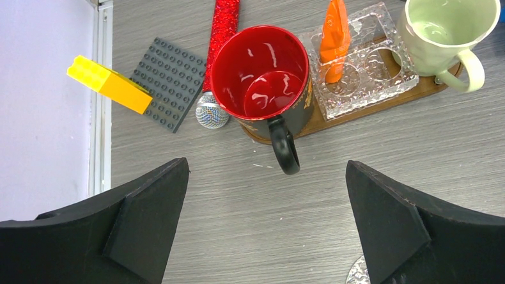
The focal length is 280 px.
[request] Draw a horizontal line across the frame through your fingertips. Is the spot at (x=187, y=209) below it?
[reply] yes
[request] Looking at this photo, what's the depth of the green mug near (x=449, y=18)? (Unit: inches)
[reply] approx. 13.2 inches
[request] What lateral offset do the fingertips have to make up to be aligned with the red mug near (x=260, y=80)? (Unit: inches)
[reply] 0.4 inches to the left
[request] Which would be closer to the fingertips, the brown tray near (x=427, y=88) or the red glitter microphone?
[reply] the red glitter microphone
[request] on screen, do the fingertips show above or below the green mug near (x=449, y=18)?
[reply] below
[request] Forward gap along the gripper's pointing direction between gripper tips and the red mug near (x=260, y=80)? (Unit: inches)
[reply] approx. 8.5 inches
